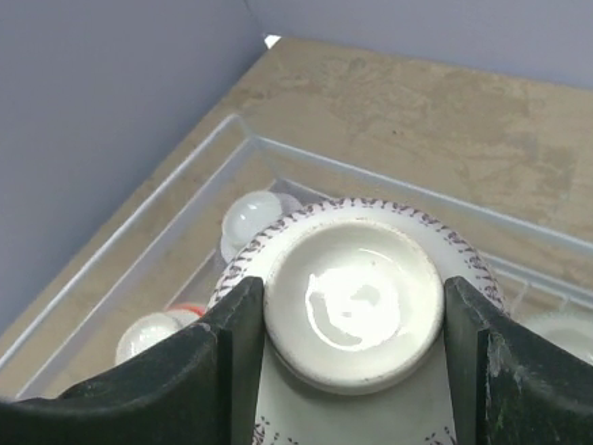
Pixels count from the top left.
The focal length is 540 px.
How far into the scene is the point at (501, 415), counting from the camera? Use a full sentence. In camera coordinates, the point at (501, 415) has a depth of 9 cm.
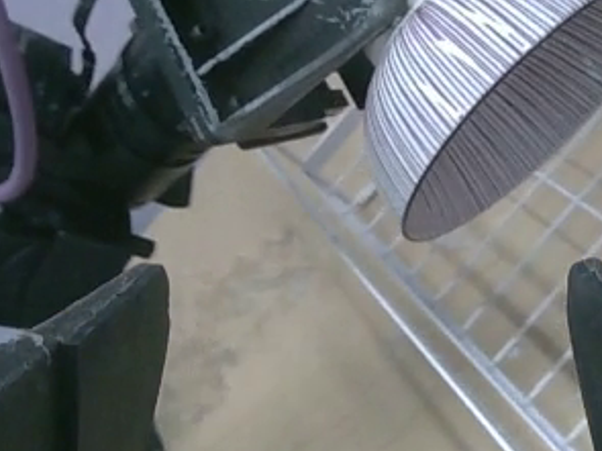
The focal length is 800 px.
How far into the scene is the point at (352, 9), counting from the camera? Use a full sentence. In camera coordinates, the point at (352, 9) has a depth of 25 cm.
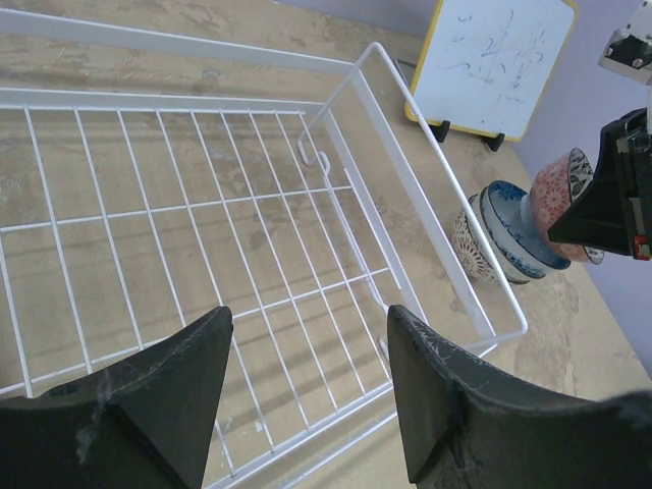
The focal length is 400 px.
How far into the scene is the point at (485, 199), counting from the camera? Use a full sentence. In camera coordinates, the point at (485, 199) has a depth of 41 cm.
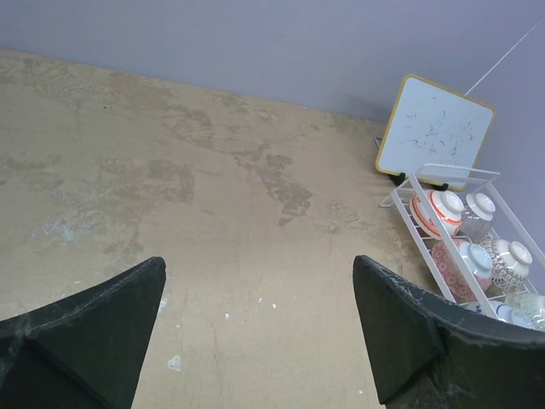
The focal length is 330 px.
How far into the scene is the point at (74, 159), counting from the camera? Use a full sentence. In camera coordinates, the point at (74, 159) has a depth of 47 cm.
